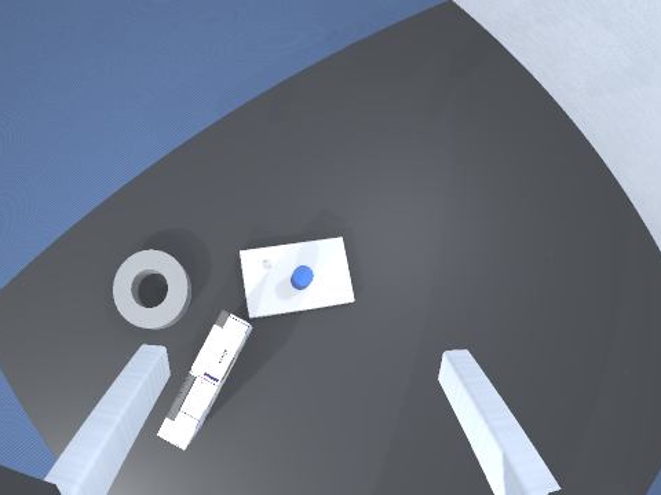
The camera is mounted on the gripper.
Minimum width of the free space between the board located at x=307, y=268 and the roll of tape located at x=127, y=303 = 4.5 centimetres
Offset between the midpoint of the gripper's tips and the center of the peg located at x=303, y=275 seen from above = 6.4 centimetres
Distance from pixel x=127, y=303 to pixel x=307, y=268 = 15.0 centimetres
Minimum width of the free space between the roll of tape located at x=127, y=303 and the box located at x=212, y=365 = 3.5 centimetres
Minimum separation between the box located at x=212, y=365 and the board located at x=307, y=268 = 0.6 centimetres
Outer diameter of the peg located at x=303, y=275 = 1.6 centimetres
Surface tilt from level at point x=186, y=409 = 0 degrees
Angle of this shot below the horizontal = 72 degrees
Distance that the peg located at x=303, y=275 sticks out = 2.3 centimetres
